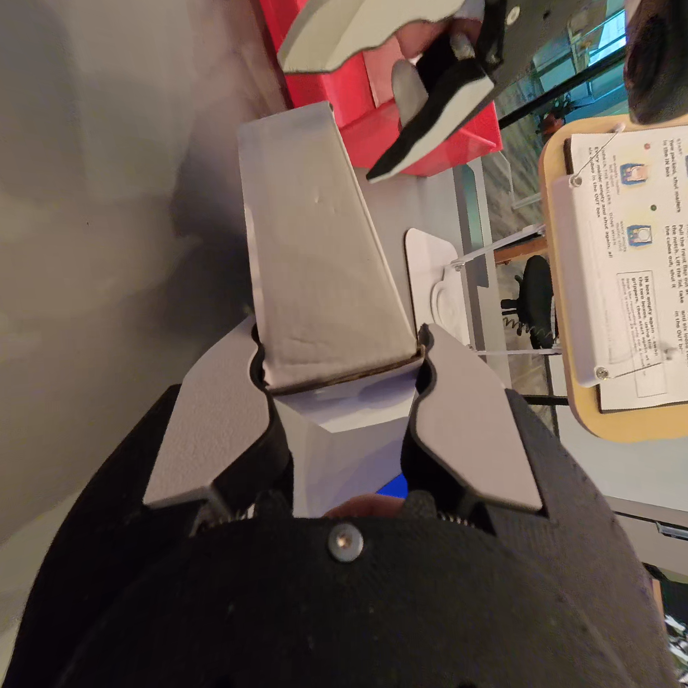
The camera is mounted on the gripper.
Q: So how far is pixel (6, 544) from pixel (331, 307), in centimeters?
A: About 17.2 centimeters.
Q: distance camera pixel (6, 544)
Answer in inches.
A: Pixel (6, 544) sits about 4.9 inches away.
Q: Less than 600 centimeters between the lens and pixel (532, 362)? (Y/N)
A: Y.
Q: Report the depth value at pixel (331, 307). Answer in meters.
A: The camera is 0.106 meters from pixel (331, 307).
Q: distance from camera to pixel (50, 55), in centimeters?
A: I'd say 15.0 centimeters.
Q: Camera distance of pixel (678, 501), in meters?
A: Estimated at 3.294 meters.
